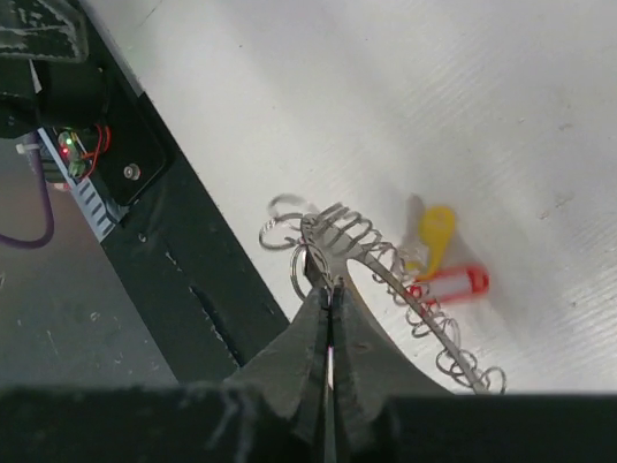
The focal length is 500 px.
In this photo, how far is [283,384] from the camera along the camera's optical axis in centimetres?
7.8

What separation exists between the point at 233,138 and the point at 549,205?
0.230 meters

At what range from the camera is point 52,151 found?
479 mm

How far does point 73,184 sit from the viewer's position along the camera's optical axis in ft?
1.543

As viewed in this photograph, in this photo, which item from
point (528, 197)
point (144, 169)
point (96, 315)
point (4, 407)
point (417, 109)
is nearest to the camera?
point (4, 407)

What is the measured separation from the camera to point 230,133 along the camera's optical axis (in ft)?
1.266

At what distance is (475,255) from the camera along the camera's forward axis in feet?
1.011

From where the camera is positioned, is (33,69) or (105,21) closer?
(33,69)

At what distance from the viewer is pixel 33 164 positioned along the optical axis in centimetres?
48.8

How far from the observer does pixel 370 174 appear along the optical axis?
0.336 meters

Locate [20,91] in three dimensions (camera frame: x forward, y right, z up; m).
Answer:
(0.347, -0.195, 0.095)

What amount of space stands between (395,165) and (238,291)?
0.160 metres

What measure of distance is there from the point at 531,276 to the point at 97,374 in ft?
1.302

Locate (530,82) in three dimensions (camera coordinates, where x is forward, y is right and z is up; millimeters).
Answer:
(286, 131, 88)

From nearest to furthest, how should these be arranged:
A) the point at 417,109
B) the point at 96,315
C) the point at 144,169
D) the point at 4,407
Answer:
the point at 4,407 < the point at 417,109 < the point at 144,169 < the point at 96,315

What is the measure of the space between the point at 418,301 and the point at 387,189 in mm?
77

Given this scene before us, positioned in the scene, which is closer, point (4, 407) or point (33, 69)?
point (4, 407)

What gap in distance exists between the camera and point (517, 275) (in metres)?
0.298

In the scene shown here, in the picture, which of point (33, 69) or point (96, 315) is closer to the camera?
point (33, 69)

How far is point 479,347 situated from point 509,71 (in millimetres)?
171

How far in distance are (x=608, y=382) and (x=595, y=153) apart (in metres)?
0.134

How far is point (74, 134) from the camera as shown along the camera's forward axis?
45.2 centimetres

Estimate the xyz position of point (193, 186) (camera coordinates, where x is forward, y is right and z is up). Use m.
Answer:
(0.407, -0.092, 0.036)
